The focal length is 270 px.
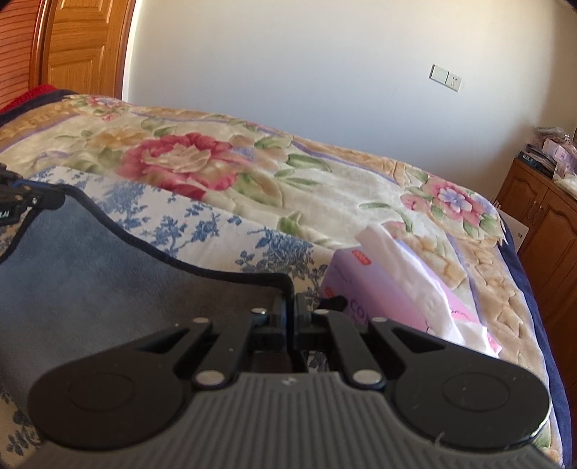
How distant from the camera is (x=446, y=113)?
1.108 m

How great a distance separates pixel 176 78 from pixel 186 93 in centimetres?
12.4

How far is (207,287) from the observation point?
0.208 meters

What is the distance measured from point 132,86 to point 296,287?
1925mm

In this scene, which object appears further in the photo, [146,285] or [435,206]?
[435,206]

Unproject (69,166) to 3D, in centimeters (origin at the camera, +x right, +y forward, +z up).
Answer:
(-39.1, 33.9, 12.4)

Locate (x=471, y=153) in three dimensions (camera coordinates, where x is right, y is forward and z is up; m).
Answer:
(0.995, 1.166, 0.457)

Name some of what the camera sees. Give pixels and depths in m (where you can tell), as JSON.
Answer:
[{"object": "pink tissue pack", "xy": [389, 289], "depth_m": 0.179}, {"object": "towel", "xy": [90, 274], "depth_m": 0.182}, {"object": "wooden door", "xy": [83, 43]}]

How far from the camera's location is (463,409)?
0.125 feet

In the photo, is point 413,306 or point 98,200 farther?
point 98,200

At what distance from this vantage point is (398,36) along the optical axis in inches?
38.14

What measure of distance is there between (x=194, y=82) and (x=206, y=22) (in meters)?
0.387

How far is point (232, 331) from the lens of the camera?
0.260 feet

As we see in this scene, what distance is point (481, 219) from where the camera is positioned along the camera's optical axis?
547 millimetres

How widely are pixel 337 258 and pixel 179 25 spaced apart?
5.655ft

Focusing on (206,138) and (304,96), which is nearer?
(206,138)

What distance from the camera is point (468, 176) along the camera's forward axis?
4.057ft

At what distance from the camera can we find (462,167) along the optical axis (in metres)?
1.224
